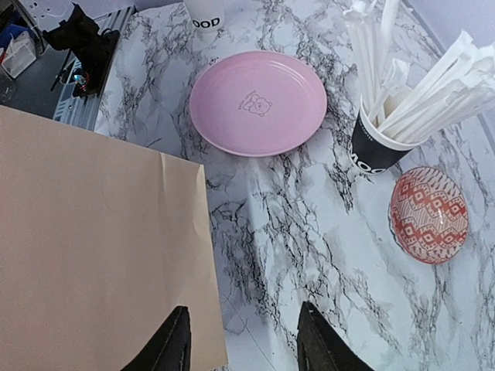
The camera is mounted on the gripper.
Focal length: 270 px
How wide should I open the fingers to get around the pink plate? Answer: Approx. 0.195 m.
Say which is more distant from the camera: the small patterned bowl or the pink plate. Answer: The pink plate.
